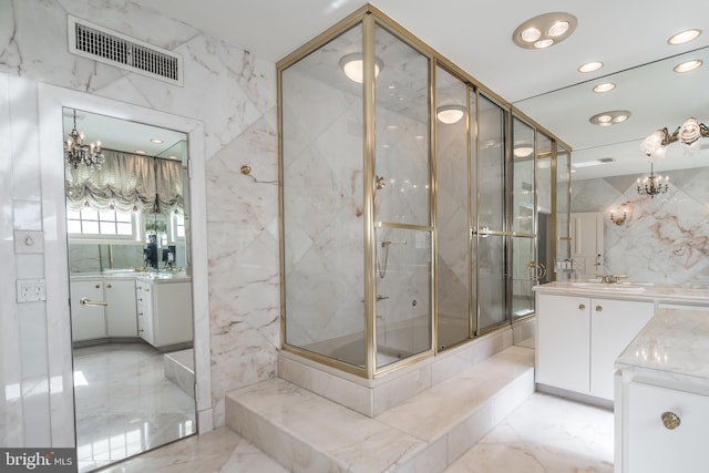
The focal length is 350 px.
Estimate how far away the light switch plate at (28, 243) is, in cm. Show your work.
Edges: (13, 241), (43, 241)
Physical size ≈ 14.7 cm
Size in the image = 43 - 13 = 30 px
Distance = focal length · physical size / size in the image = 350 · 14.7 / 30 = 171.5 cm
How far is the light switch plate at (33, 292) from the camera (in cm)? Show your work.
Edges: (16, 291), (45, 291)
Physical size ≈ 14.6 cm
Size in the image = 45 - 16 = 29 px
Distance = focal length · physical size / size in the image = 350 · 14.6 / 29 = 176.2 cm
